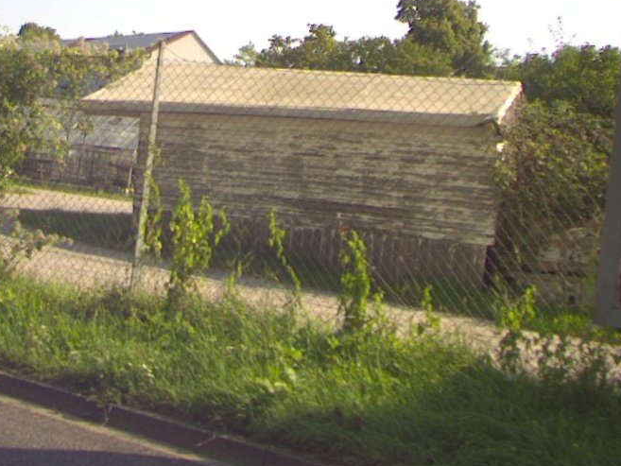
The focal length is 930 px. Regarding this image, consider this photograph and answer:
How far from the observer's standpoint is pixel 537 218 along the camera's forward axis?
12.8 metres

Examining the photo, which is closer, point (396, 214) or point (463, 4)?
point (396, 214)

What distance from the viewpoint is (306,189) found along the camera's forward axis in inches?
521

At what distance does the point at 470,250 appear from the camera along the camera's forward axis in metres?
12.7

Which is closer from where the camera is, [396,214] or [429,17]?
[396,214]

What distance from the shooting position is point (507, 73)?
701 inches

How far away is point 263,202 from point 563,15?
8.70 meters

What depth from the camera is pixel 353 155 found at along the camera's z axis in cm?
1302

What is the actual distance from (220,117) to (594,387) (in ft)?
28.0

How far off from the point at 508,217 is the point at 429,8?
70526 mm

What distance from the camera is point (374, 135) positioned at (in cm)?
1298

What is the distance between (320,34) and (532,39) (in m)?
41.3

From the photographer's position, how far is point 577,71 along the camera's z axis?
17375mm

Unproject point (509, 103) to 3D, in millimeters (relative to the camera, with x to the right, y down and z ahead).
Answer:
(2571, -1696, 13315)

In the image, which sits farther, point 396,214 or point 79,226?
point 79,226

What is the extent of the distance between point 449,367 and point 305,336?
3.01ft

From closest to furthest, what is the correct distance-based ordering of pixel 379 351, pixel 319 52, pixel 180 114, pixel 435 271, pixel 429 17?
pixel 379 351 → pixel 435 271 → pixel 180 114 → pixel 319 52 → pixel 429 17

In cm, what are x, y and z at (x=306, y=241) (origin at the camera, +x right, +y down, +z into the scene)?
(-10, 11, 1320)

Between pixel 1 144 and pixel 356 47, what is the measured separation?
170ft

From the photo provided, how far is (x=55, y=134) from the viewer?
707 cm

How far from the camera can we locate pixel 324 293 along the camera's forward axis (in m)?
11.9

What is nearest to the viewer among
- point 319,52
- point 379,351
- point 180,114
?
point 379,351

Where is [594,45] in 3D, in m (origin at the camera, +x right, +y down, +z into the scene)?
(4.68, -3.11, 17.18)
